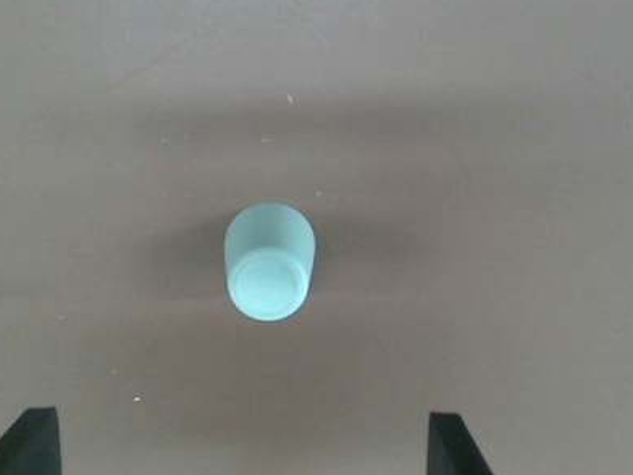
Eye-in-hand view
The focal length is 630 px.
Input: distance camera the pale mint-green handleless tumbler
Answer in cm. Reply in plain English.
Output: Maybe 44.3 centimetres.
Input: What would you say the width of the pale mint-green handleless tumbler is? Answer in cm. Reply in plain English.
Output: Maybe 6.3 centimetres.
